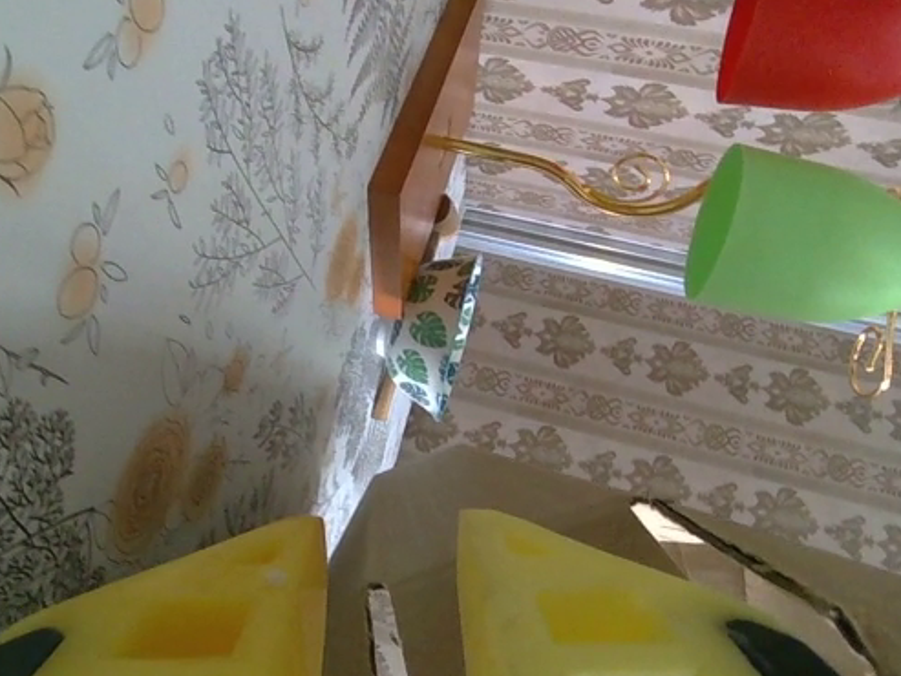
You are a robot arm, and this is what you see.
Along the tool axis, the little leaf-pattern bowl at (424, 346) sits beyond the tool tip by 32.7 centimetres.
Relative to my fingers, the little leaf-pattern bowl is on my right.
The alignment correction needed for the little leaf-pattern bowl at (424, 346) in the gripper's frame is 2.5 centimetres to the right and 16.2 centimetres down.
